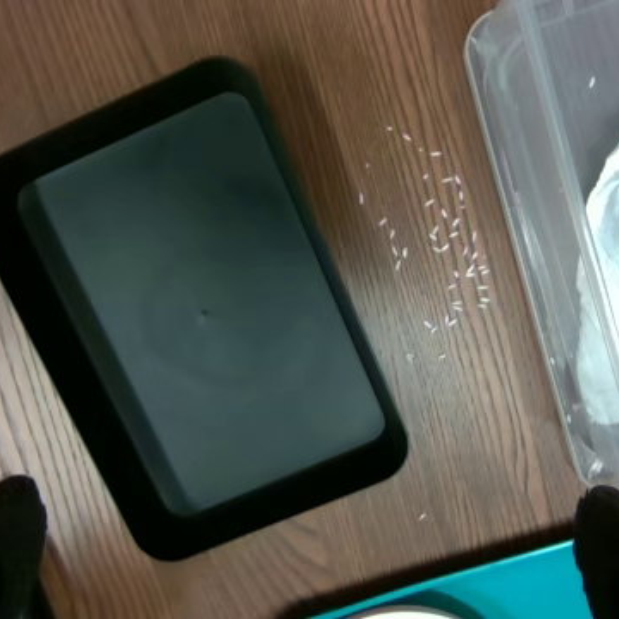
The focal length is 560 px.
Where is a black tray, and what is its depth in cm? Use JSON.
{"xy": [141, 217], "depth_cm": 36.4}
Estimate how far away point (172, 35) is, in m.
0.35
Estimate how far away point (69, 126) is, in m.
0.33
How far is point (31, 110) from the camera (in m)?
0.36
